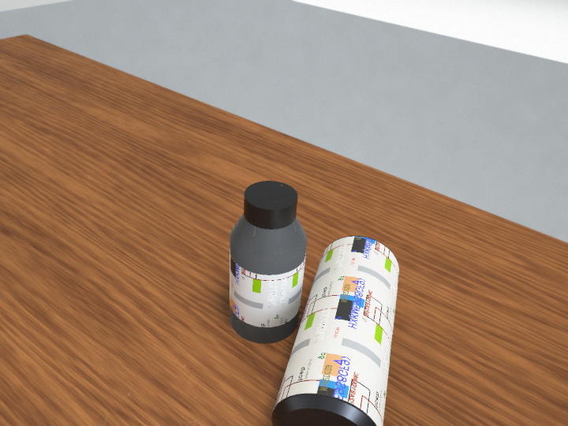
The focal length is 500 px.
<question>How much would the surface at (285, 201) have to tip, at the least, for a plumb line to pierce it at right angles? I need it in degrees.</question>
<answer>0</answer>
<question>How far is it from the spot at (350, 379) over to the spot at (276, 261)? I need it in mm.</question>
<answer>76</answer>
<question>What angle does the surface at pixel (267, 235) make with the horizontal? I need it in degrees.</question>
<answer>63</answer>
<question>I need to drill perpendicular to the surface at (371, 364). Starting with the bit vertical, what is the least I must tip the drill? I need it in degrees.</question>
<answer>37</answer>
